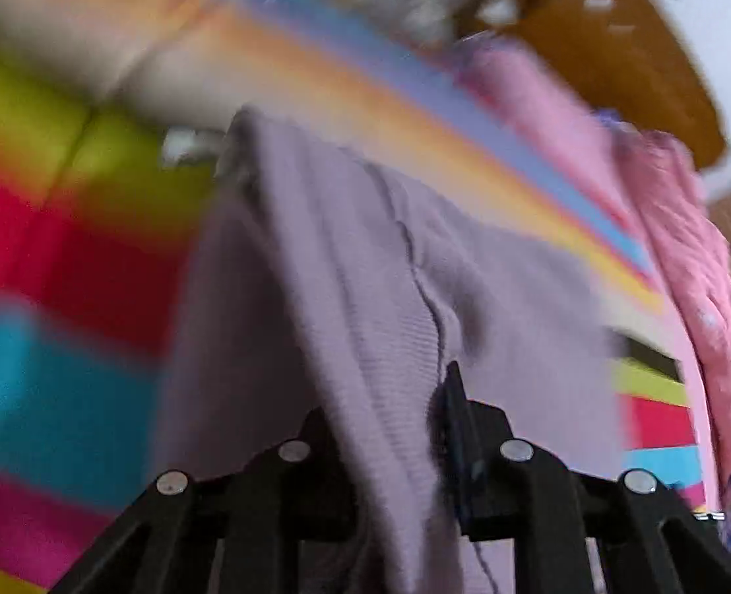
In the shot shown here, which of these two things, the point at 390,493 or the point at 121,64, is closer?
the point at 390,493

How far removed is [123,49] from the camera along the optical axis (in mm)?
194

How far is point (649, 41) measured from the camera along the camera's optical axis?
3.623 feet

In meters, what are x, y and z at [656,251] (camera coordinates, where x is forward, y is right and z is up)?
(0.993, 0.869, 0.129)

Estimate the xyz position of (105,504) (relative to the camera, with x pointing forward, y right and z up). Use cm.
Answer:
(11.7, -10.1, -7.9)

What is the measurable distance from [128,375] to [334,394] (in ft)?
0.351

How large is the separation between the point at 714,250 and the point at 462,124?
1281mm

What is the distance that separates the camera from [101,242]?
0.157 m

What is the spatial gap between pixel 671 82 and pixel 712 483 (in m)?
1.634

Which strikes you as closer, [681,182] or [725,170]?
[681,182]

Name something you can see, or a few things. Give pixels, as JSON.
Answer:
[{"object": "striped bedspread", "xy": [2, 302]}, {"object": "lilac pants", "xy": [358, 263]}]

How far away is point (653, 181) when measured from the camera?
3.373 ft

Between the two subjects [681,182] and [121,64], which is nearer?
[121,64]

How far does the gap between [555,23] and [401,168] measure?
4.298 ft

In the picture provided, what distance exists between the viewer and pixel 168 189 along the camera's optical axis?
0.186 m

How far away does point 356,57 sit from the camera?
0.337 m

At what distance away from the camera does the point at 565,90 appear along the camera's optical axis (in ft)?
4.114

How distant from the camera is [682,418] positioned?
1.449 ft
